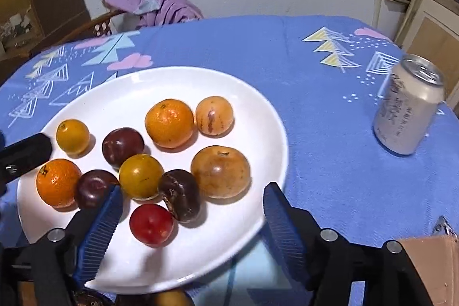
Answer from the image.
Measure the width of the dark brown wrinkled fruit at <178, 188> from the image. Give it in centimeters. approximately 2.6 centimeters
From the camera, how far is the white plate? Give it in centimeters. approximately 15.4 centimeters
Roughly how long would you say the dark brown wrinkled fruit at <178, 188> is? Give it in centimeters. approximately 3.7 centimeters
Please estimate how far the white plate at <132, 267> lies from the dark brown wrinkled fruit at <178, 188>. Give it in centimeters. approximately 7.2 centimeters
